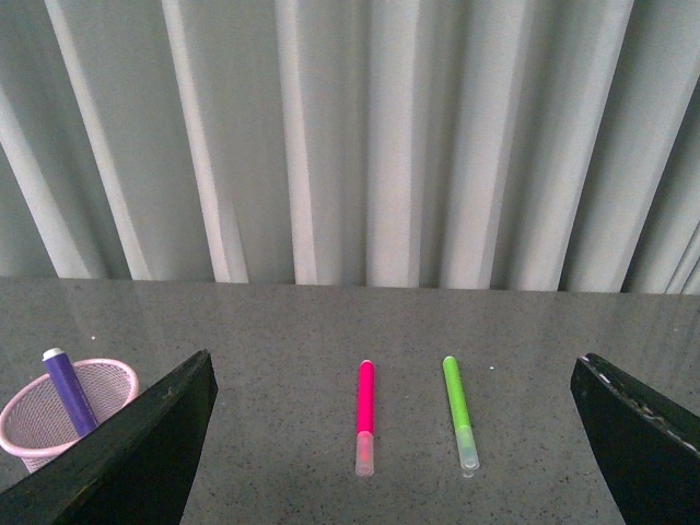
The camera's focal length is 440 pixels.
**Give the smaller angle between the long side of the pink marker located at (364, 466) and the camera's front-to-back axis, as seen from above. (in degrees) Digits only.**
3

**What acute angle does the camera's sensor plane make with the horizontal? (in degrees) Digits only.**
62

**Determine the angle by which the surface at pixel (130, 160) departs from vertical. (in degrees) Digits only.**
6

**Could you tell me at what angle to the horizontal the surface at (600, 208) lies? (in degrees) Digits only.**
86

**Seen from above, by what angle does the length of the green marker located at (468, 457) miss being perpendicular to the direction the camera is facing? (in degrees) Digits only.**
87

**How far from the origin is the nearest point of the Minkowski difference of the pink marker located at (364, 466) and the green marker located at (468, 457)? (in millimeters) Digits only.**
75

